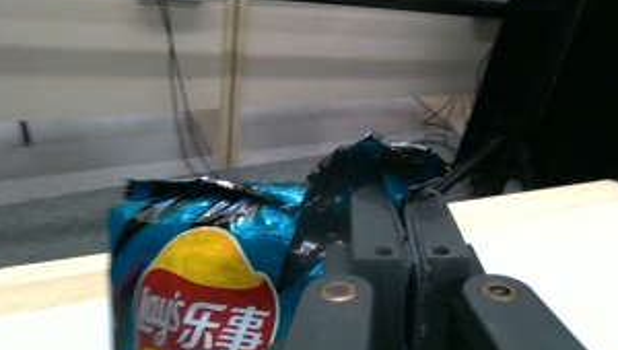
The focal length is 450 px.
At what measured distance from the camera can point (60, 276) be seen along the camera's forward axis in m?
0.357

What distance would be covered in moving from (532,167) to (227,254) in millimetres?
1741

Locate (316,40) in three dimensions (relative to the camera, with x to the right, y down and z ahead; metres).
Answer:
(0.029, -0.457, 1.539)

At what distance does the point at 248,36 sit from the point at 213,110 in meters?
0.291

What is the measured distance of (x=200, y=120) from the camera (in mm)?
1590

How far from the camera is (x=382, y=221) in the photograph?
91 millimetres

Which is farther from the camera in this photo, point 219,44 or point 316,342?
point 219,44

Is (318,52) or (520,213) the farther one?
(318,52)

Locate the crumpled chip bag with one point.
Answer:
(192,293)

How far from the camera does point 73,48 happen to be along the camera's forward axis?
118.3 centimetres

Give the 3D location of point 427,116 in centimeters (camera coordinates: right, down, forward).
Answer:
(60.8, -29.9, 225.1)

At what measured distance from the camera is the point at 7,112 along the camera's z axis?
119.8cm

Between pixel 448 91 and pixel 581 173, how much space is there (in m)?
0.723

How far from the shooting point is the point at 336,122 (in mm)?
2046

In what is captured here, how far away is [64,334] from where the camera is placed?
0.314 meters

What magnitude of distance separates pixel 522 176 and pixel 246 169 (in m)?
1.022

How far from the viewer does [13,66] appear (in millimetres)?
1145

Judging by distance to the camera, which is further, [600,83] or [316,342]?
[600,83]
